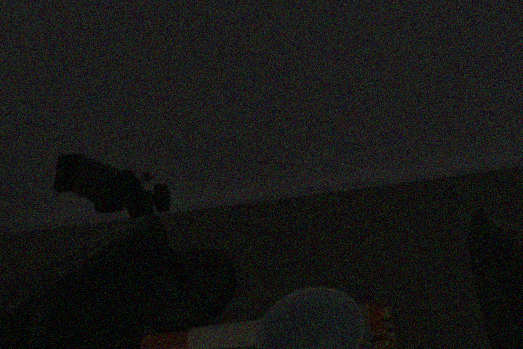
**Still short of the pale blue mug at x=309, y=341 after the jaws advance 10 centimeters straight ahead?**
no

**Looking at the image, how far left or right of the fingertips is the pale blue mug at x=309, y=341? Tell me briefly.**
For the pale blue mug at x=309, y=341: 1.2 centimeters left.

